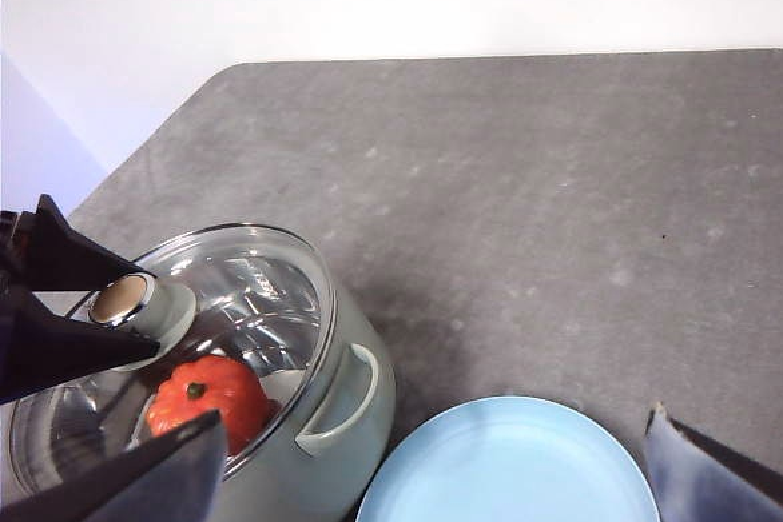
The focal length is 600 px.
Lining my fingers up with the pumpkin at x=207, y=395 takes a sideways move of 15.7 cm to the left.
The camera is separated from the pumpkin at x=207, y=395 by 41.3 cm.
